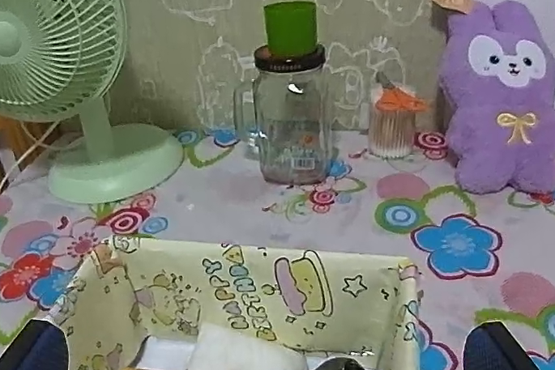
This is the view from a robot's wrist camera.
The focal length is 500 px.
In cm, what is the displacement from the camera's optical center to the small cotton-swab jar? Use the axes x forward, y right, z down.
54.8, 14.3, -6.8
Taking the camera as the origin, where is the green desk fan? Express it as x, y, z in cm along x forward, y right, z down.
39.6, -21.3, -13.5
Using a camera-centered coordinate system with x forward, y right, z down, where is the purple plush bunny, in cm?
46.4, 24.9, -8.6
